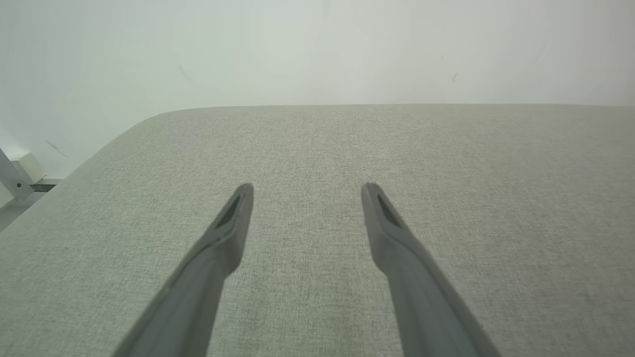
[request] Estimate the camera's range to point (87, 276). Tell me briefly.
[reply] Roughly 18 centimeters.
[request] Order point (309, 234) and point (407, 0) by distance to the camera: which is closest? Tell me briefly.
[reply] Point (309, 234).
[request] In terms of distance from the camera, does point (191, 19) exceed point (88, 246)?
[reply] Yes.
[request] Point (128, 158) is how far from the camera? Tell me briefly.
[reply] 32 centimeters.
